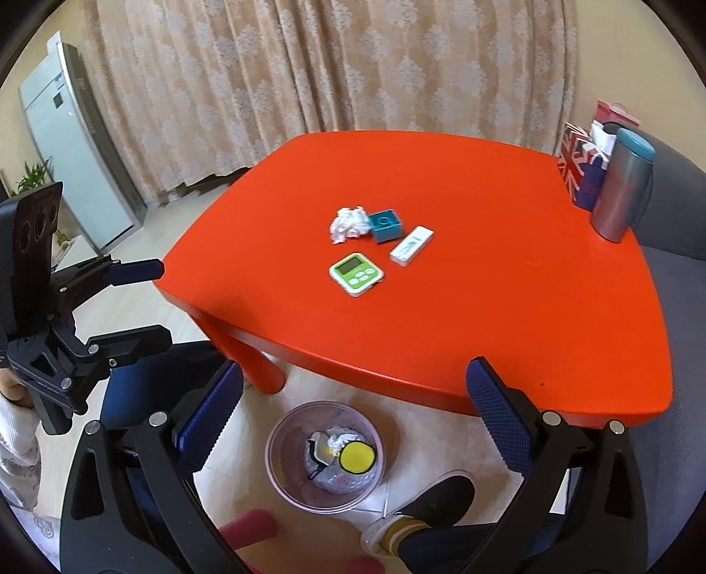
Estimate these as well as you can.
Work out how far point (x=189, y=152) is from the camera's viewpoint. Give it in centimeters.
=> 128.9cm
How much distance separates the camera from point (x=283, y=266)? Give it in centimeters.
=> 30.8cm
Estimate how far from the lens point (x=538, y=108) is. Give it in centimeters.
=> 84.4cm
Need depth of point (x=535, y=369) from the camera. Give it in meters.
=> 0.185m
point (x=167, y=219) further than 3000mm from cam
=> no
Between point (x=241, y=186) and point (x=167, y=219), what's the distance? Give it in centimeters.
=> 156.5cm
